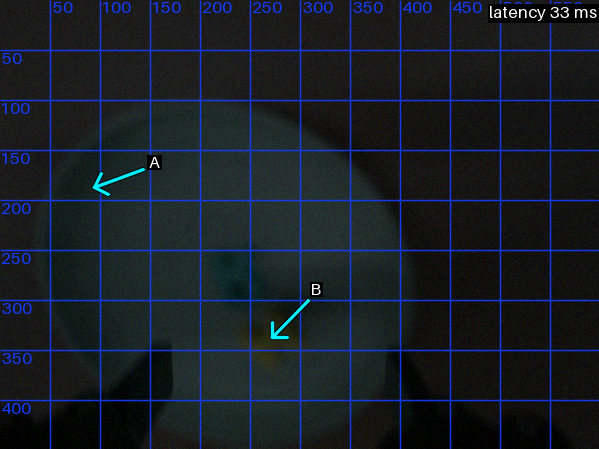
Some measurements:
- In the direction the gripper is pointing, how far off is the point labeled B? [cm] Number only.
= 5
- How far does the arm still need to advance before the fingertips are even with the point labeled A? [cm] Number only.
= 4
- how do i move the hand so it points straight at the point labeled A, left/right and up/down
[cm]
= left: 10, up: 8
